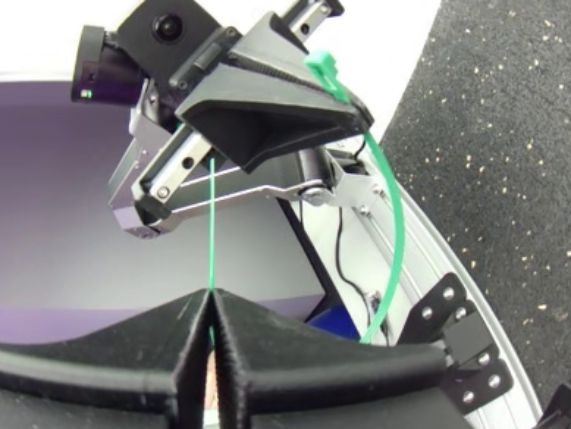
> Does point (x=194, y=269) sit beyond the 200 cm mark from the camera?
nope
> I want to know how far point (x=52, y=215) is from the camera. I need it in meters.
approx. 1.396 m
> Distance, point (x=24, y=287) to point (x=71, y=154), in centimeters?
approx. 91.3 cm
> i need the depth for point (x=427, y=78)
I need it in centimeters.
approx. 39.6 cm
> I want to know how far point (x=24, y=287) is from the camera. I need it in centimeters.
approx. 111.9 cm
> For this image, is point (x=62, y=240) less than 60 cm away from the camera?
nope
